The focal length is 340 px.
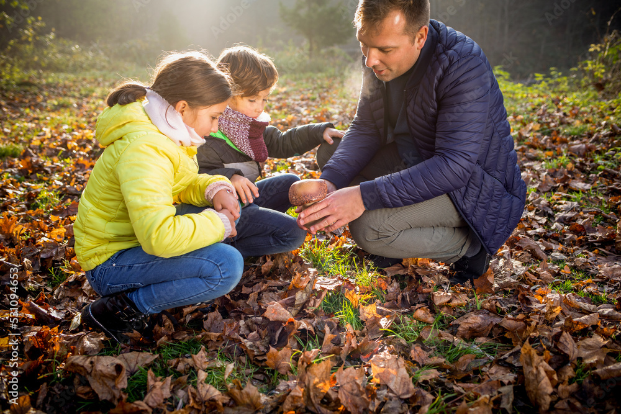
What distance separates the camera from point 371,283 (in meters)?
2.25

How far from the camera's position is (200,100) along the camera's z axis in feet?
5.70

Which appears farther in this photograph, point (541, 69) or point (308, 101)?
point (541, 69)

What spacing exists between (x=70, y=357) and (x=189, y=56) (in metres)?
1.60

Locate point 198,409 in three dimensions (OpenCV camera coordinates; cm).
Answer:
(-48, 87, 146)

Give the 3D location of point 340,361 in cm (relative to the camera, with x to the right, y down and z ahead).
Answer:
(15, 77, 170)

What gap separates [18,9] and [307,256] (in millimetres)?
27357

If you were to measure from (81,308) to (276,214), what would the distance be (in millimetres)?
1359

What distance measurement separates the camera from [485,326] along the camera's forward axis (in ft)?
6.16

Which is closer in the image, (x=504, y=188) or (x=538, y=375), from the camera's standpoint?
(x=538, y=375)

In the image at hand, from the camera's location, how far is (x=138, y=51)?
2570cm

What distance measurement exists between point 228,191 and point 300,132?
113cm

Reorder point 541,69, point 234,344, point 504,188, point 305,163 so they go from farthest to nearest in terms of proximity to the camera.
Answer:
point 541,69
point 305,163
point 504,188
point 234,344

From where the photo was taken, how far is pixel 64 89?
455 inches

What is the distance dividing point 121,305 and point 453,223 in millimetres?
2059

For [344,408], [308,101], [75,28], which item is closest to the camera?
[344,408]

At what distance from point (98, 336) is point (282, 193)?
153 cm

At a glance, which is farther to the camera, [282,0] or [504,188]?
[282,0]

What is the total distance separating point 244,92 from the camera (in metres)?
2.37

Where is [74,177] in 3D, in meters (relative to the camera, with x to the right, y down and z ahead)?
(-2.68, -0.33, 3.87)

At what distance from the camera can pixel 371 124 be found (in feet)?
8.87

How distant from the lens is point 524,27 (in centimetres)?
2597

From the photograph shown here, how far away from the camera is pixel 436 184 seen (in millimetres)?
2039
